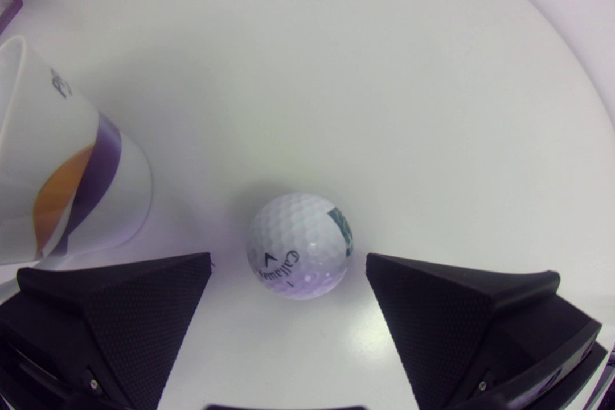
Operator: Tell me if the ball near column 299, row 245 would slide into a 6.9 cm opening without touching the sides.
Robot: Yes
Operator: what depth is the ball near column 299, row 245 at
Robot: 9.2 cm
